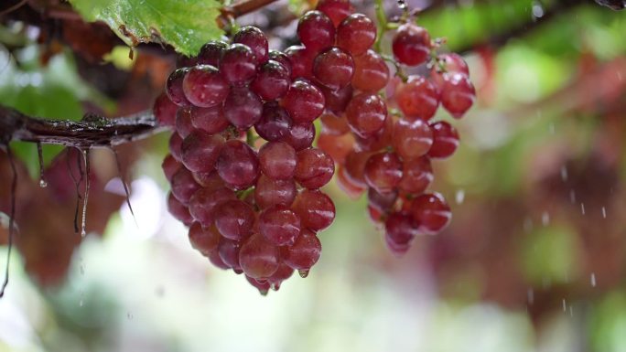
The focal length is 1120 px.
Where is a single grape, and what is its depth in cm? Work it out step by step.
Position in the image: (238, 165)
Edges: (231, 140), (244, 187)
Apparent span = √((244 - 231)² + (187 - 140)²) = 49 px
True span ≈ 2.0 cm
Distance from the camera = focal length × true span / apparent span = 1120 × 2.0 / 49 = 45.7 cm
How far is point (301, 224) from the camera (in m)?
0.47
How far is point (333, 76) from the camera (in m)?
0.47
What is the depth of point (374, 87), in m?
0.50
